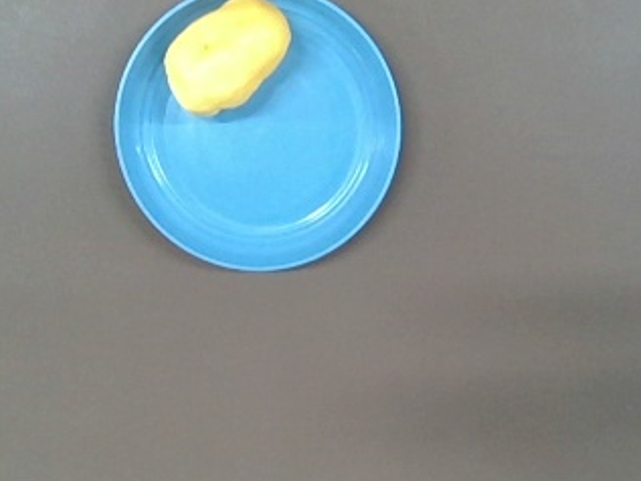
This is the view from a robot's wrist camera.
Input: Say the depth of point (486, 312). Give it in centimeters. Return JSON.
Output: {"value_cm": 59.2}
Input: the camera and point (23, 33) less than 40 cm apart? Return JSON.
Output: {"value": false}
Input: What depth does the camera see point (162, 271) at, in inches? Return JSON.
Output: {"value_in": 22.9}
